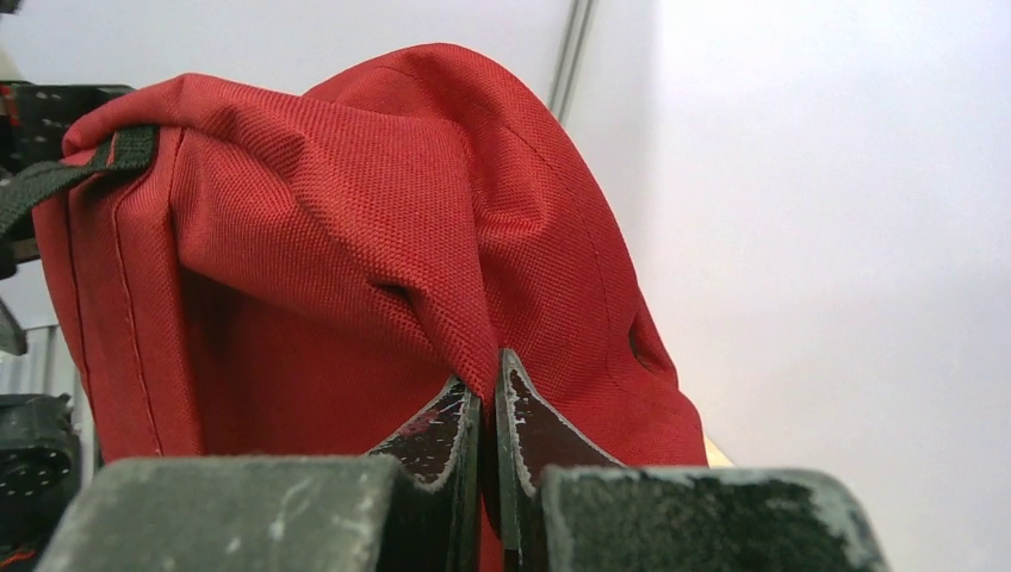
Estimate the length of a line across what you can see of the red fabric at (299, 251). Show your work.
True span ≈ 20.3 cm
Opposite edges: (40, 249), (627, 255)
Apparent span = sqrt((627 - 40)^2 + (255 - 249)^2) = 587 px
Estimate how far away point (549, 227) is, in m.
0.147
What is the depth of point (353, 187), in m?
0.123
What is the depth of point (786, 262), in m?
0.637
